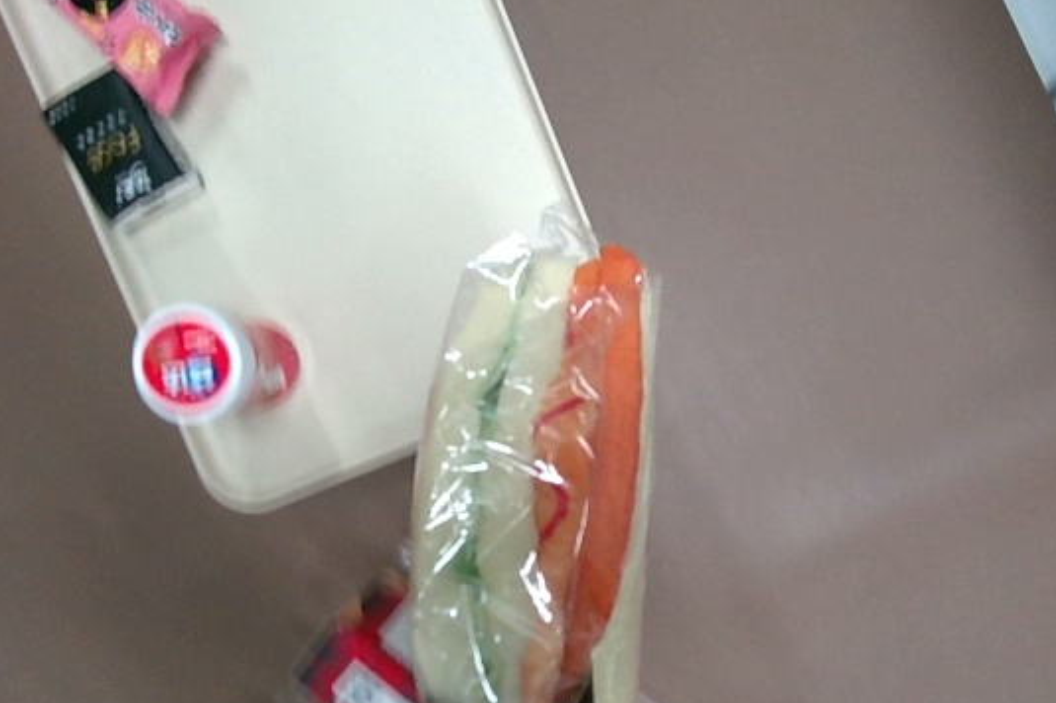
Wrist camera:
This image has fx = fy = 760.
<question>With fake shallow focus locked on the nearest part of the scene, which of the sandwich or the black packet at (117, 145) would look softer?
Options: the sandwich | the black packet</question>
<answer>the black packet</answer>
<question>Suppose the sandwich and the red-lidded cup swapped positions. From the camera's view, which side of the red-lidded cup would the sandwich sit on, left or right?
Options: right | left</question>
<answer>left</answer>
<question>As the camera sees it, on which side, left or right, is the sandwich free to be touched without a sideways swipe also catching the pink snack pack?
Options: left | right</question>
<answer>right</answer>
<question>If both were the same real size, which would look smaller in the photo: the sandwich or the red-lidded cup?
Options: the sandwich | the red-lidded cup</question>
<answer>the red-lidded cup</answer>
